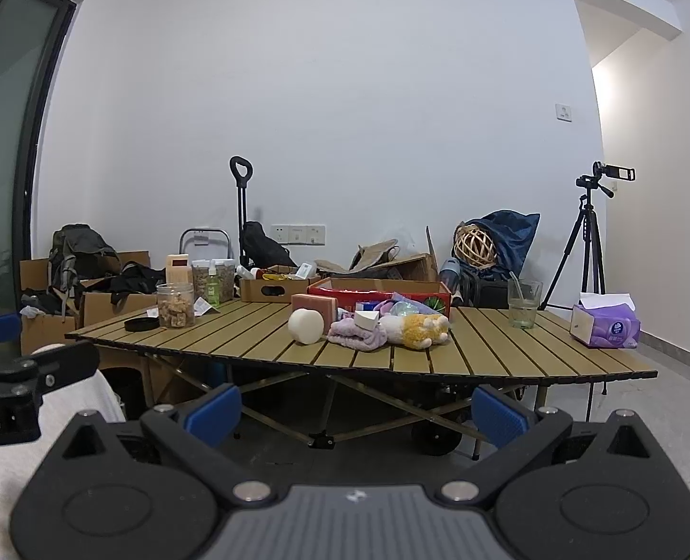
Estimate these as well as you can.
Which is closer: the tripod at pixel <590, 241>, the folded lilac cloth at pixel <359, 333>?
The folded lilac cloth.
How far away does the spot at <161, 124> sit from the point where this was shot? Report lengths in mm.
1650 millimetres.
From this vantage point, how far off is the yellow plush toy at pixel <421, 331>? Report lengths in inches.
22.5 inches.
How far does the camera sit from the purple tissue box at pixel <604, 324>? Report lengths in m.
0.545 metres.
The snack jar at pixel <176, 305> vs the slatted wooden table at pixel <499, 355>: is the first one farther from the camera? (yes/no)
Yes.
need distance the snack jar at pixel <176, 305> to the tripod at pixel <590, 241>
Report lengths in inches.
55.7 inches.
